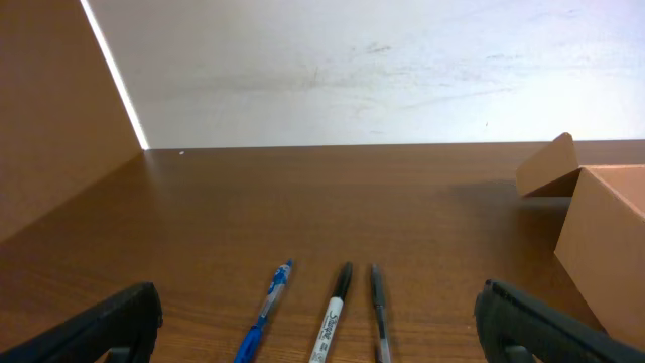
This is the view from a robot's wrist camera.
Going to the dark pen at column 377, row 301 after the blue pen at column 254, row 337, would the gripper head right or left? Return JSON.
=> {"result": "right"}
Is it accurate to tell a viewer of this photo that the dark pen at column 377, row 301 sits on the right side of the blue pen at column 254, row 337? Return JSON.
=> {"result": "yes"}
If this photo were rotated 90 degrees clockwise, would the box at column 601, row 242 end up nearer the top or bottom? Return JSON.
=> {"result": "bottom"}
